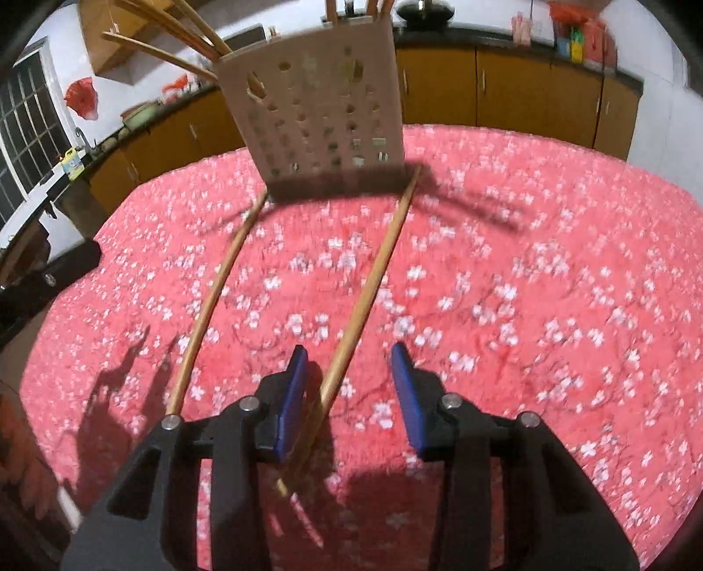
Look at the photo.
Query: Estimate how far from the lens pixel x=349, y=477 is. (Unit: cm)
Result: Around 9.5 centimetres
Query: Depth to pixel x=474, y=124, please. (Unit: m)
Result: Around 1.064 metres
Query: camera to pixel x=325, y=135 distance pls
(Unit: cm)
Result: Around 17.9 centimetres
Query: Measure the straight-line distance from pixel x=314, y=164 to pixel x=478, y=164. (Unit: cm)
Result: Around 15.8 centimetres
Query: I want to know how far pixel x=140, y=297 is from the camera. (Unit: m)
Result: Around 0.192 metres
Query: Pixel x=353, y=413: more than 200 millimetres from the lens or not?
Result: No
